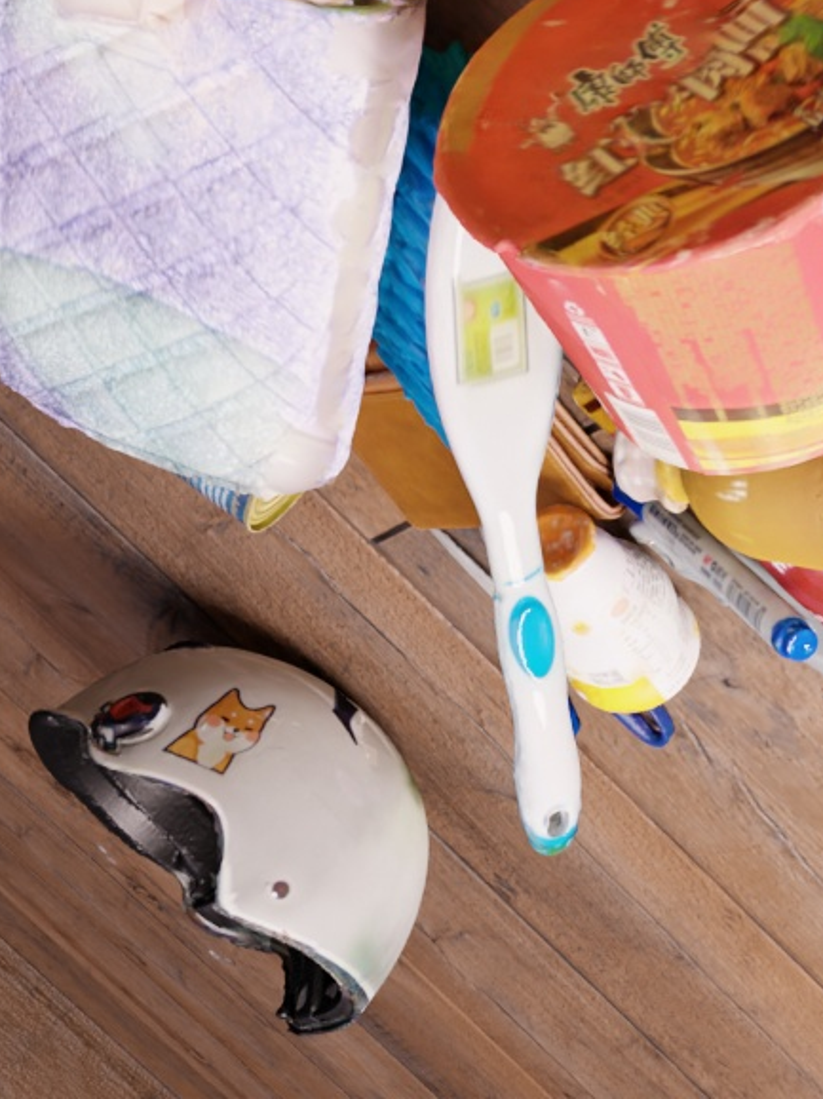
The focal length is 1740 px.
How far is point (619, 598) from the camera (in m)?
0.71
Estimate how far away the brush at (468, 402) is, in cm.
65.5
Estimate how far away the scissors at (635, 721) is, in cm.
87.4
